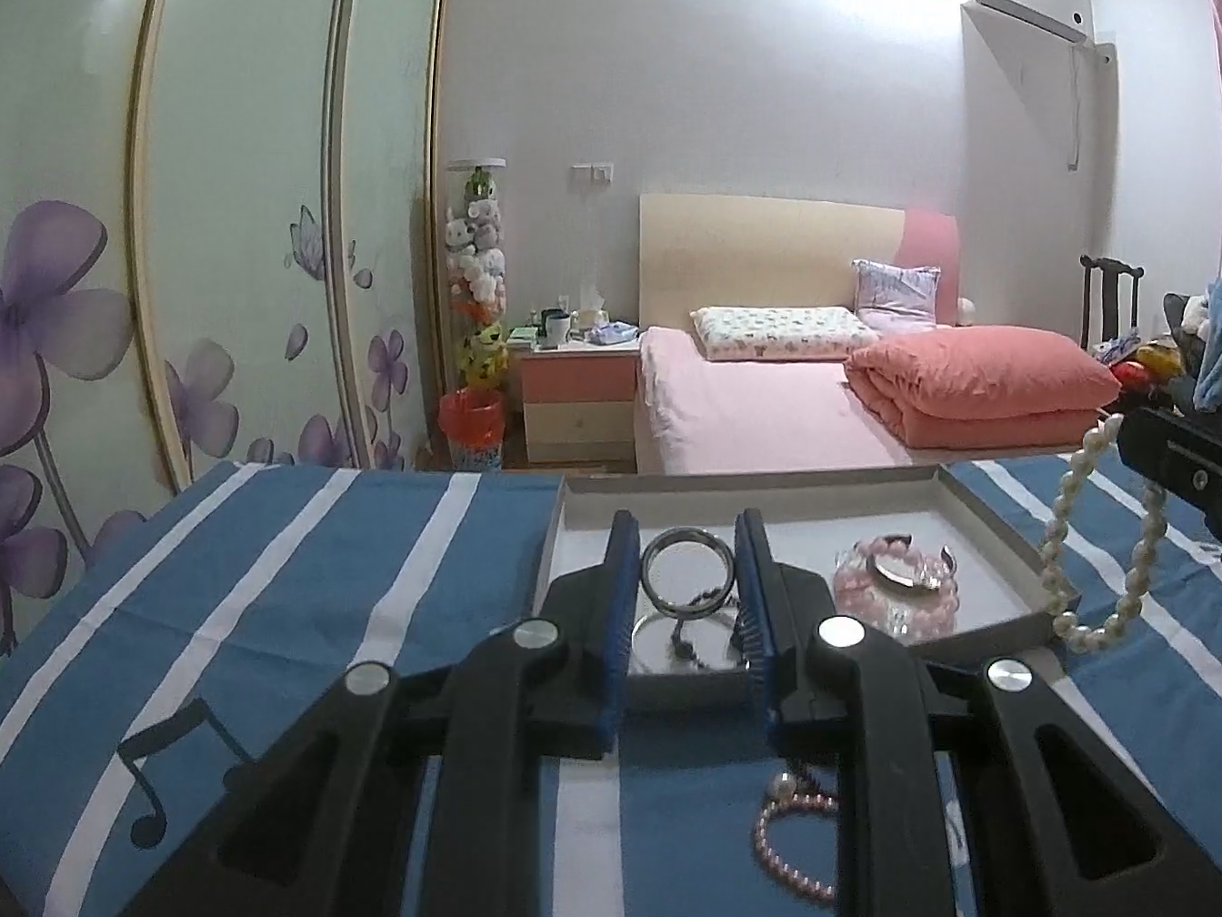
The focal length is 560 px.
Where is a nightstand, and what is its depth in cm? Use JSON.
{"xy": [576, 391], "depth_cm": 206.4}
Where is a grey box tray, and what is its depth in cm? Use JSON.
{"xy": [818, 514], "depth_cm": 44.0}
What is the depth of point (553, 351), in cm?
201.4
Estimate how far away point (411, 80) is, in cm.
169.6
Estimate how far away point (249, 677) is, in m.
0.22
